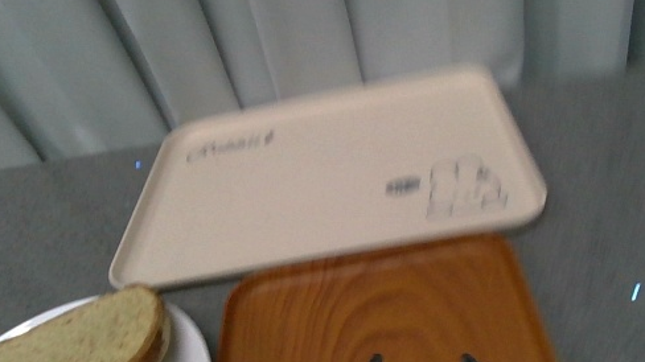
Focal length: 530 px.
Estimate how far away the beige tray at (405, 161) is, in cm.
51.8
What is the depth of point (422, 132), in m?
0.540
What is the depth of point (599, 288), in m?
0.362
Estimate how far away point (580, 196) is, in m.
0.432
